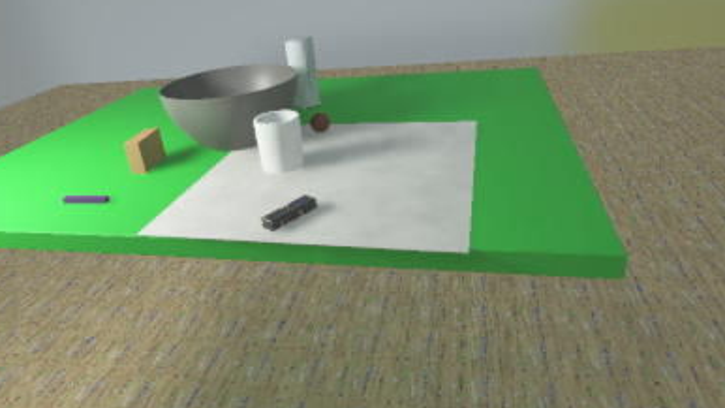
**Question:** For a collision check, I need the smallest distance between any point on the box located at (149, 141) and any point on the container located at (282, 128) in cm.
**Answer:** 18.5 cm

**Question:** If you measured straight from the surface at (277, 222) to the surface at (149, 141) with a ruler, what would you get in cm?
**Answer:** 33.2 cm

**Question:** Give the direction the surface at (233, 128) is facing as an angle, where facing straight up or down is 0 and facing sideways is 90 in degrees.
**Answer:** 61 deg

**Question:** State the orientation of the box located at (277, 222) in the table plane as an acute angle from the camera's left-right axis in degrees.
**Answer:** 48 deg

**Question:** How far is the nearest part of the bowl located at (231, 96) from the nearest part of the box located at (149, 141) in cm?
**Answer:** 2.5 cm

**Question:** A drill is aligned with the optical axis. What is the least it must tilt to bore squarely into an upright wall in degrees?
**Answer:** 27 deg

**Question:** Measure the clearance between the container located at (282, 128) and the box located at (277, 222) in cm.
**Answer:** 11.0 cm

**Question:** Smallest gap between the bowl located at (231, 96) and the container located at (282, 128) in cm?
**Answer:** 2.8 cm

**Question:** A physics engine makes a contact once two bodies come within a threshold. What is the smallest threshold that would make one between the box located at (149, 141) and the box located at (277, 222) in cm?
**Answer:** 29.2 cm

